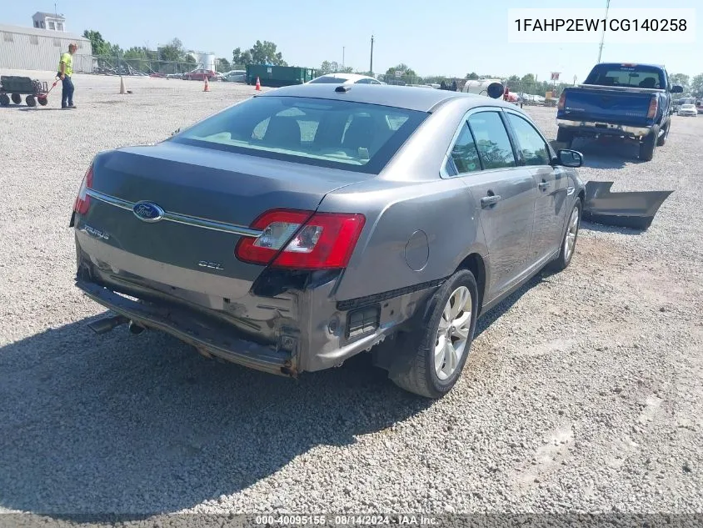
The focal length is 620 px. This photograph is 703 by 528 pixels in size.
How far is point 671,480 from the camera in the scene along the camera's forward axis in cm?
309

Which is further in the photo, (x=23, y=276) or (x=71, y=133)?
(x=71, y=133)

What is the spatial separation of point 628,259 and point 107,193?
5747 millimetres

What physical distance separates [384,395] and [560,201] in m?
2.73

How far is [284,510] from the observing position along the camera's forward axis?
2.70m

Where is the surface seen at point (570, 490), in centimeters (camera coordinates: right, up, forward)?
(105, -108, 298)

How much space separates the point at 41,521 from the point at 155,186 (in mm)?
1532

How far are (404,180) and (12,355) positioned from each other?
2.62 m

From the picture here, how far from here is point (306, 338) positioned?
2789 mm

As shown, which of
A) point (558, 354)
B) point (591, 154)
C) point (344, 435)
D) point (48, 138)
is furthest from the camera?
point (591, 154)

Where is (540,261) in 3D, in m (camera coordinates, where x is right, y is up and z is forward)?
(1.59, 0.02, 5.23)

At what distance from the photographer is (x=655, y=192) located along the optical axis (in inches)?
332

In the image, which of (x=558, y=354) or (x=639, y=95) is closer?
(x=558, y=354)

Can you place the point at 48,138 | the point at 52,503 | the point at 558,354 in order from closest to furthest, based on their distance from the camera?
the point at 52,503 → the point at 558,354 → the point at 48,138

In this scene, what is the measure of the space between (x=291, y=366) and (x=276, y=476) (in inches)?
21.3

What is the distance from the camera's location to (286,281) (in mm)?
2763

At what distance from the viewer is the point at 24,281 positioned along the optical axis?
4.96 metres

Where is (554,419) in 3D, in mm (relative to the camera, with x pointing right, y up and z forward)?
(1169, -898, 3583)

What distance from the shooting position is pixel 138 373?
3.71 m

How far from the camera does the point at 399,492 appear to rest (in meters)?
2.86

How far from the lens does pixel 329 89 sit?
427 cm

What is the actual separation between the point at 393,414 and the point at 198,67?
65866mm
